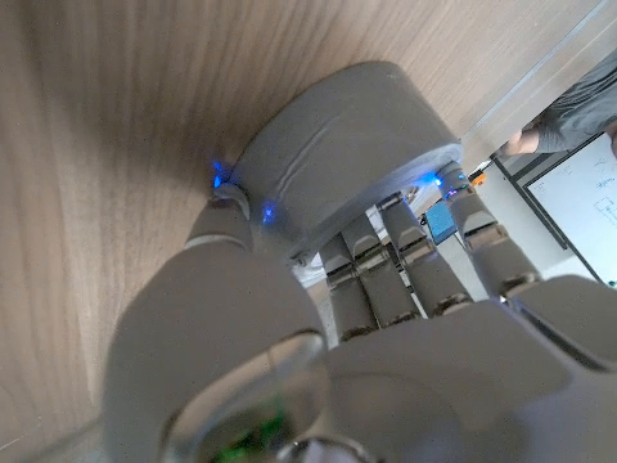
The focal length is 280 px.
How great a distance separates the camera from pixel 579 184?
1.529 metres

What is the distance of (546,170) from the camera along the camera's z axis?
165.9 cm

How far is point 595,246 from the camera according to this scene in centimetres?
151.3

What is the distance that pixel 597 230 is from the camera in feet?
4.921

